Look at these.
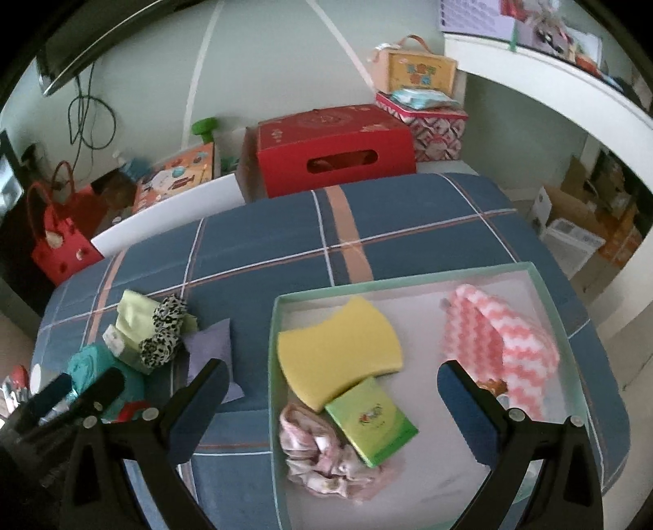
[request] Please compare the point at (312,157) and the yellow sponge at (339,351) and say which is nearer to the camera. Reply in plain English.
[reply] The yellow sponge at (339,351) is closer.
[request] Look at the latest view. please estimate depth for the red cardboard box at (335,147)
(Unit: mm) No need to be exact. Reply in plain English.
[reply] It's about 446 mm away.
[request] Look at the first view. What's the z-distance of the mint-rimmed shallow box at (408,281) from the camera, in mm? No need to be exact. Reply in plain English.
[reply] It's about 237 mm away.
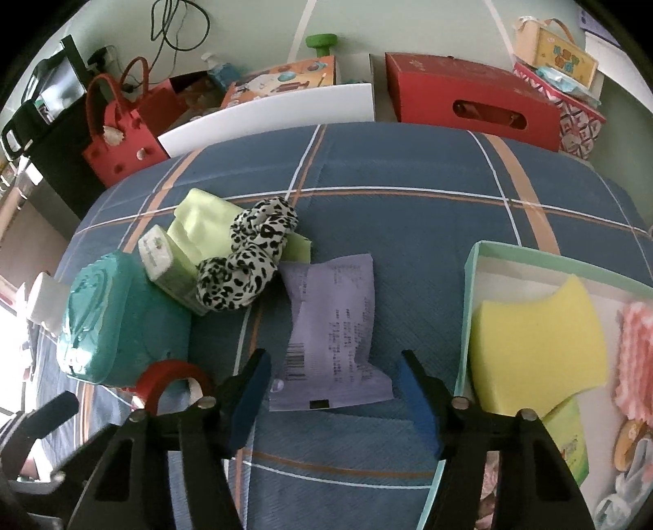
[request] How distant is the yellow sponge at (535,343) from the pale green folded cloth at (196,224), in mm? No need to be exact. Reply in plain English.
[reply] 274 mm
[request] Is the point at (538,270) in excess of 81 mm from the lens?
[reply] yes
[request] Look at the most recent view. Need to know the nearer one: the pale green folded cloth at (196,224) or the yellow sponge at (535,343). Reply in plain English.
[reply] Pretty sure it's the yellow sponge.
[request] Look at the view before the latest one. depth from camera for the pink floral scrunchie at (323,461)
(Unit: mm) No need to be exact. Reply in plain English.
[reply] 156 mm, roughly.
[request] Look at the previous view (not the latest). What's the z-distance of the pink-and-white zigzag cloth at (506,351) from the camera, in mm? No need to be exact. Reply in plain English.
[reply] It's about 170 mm away.
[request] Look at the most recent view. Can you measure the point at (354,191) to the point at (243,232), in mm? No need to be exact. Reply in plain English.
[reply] The distance is about 100 mm.
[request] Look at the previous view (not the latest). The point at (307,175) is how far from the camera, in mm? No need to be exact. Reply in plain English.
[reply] That's 466 mm.
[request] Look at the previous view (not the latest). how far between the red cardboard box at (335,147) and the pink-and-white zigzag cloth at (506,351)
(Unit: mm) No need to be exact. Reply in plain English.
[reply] It comes to 456 mm.
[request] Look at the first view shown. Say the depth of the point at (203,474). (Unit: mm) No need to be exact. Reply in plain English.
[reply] Maybe 169 mm.
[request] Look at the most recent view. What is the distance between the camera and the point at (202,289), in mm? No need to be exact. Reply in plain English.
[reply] I'd say 132 mm.
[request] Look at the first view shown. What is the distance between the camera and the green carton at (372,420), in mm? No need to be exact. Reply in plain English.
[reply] 169 mm from the camera.
